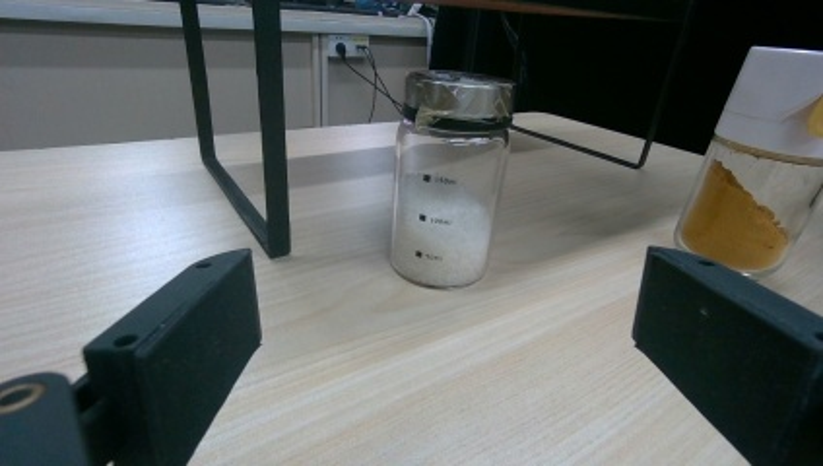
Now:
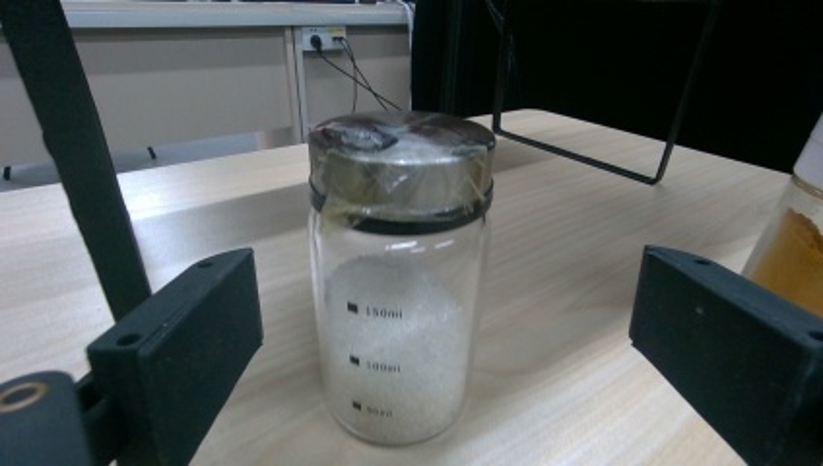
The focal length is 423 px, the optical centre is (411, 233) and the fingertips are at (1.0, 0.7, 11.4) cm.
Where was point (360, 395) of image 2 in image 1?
[422, 245]
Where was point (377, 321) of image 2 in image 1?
[440, 188]
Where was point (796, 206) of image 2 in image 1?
[717, 156]
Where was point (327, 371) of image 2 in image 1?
[398, 236]
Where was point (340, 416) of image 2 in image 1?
[404, 270]
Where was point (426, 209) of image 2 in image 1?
[476, 114]
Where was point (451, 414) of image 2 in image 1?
[477, 271]
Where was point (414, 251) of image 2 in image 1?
[465, 144]
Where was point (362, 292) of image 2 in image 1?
[433, 167]
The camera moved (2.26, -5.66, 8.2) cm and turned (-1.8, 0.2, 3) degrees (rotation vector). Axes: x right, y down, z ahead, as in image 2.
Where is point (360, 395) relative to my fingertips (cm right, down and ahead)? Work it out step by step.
Match in image 1: (422, 245)
Lens distortion: small
Corrected for the turn = (422, 245) rotated by (1.8, -0.2, -3) degrees = (421, 231)
Disparity in y = 231 − 395 = -164 px
Pixels from centre = 231 − 233 = -2 px
Depth = (focal length × move down − pixels from centre × move ahead) ÷ disparity = (423 × (-5.66) − (-2) × 8.2) ÷ (-164) = (-2394.18 − (-16.4)) ÷ (-164) = -2377.78 ÷ (-164) = 14.5 cm
Right of the camera = (x − centre x) × depth ÷ focal length = (360 − 411) × 14.5 ÷ 423 = -1.7 cm
Down from the camera = (y − centre y) × depth ÷ focal length = (395 − 233) × 14.5 ÷ 423 = 5.6 cm
Offset = (right, down, depth) − fingertips = (-1.7, 5.6, 14.5) − (1.0, 0.7, 11.4) = (-2.7, 4.9, 3.1) cm
Between the fingers? no
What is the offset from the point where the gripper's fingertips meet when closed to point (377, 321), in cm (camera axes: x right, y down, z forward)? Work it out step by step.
Match in image 1: (440, 188)
Lens distortion: small
Corrected for the turn = (440, 188) rotated by (1.8, -0.2, -3) degrees = (436, 173)
Disparity in y = 173 − 321 = -148 px
Pixels from centre = 173 − 233 = -60 px
Depth = (focal length × move down − pixels from centre × move ahead) ÷ disparity = (423 × (-5.66) − (-60) × 8.2) ÷ (-148) = (-2394.18 − (-492)) ÷ (-148) = -1902.18 ÷ (-148) = 12.9 cm
Right of the camera = (x − centre x) × depth ÷ focal length = (377 − 411) × 12.9 ÷ 423 = -1.0 cm
Down from the camera = (y − centre y) × depth ÷ focal length = (321 − 233) × 12.9 ÷ 423 = 2.7 cm
Offset = (right, down, depth) − fingertips = (-1.0, 2.7, 12.9) − (1.0, 0.7, 11.4) = (-2.0, 2.0, 1.5) cm
Between the fingers? no
